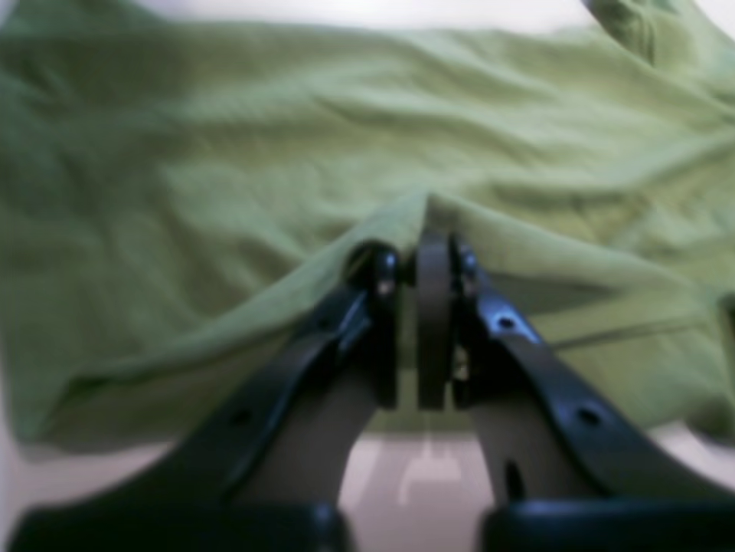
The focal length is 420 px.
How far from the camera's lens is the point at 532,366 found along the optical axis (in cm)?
6.8

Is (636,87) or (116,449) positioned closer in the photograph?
(116,449)

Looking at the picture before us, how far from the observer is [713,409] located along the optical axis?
0.214 m

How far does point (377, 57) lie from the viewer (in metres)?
0.248

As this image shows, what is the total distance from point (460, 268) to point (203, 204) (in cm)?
14.8

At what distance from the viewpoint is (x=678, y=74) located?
30.9cm

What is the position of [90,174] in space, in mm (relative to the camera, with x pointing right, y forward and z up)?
(-122, 202, 45)

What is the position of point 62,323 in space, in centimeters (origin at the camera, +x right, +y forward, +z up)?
(-12.1, 18.2, -1.9)

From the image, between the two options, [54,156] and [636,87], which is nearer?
[54,156]

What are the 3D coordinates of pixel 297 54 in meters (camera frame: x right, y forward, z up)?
(-0.038, 0.239, 0.123)

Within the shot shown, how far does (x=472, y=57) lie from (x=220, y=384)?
0.787 ft

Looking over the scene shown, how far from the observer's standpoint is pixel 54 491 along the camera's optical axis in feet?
0.530

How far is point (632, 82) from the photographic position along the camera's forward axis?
0.294 m

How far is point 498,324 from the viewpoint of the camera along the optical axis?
8.2 cm

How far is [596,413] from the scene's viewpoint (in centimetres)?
5.8

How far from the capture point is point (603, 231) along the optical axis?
0.813 ft

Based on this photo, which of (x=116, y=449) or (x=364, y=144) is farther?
(x=364, y=144)

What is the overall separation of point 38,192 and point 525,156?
24.6 cm

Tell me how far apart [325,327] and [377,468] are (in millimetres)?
129

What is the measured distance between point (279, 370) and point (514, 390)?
0.041 m

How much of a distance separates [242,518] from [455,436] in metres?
0.177
